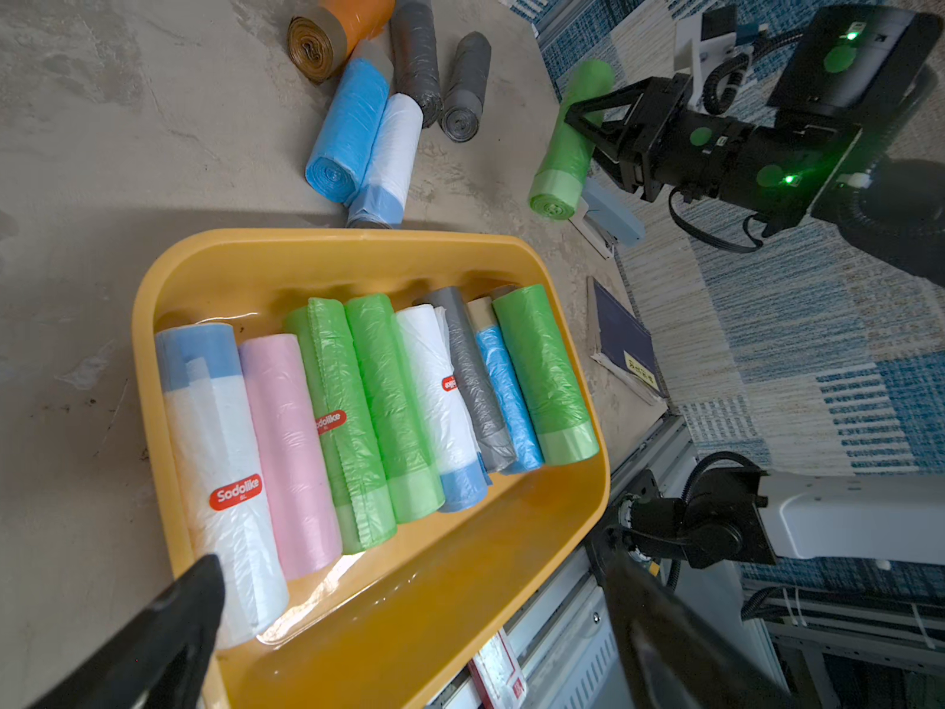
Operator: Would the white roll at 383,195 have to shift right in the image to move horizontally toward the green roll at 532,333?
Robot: Yes.
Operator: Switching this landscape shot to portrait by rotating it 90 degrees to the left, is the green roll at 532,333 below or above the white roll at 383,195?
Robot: Above.
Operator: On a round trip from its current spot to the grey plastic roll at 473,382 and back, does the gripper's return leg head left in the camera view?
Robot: Yes.
